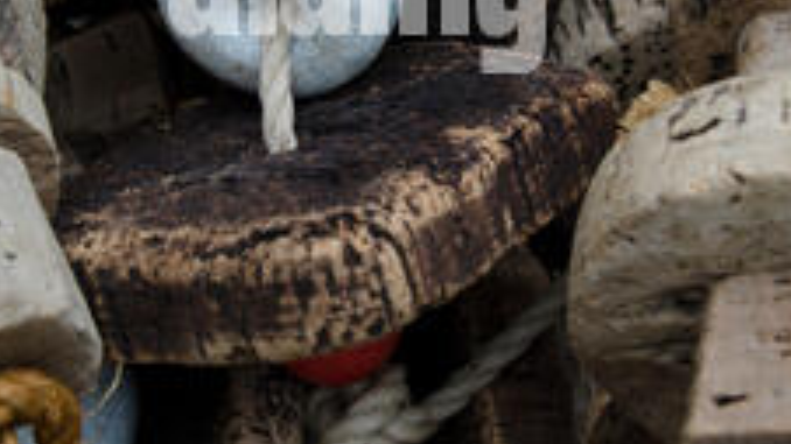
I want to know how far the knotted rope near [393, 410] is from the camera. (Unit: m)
0.774 metres
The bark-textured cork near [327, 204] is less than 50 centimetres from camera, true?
no
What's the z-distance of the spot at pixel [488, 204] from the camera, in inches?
28.1 inches
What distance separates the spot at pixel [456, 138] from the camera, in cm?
72.7 centimetres
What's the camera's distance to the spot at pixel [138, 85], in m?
0.857 metres
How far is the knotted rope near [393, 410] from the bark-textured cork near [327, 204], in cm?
9.7 centimetres
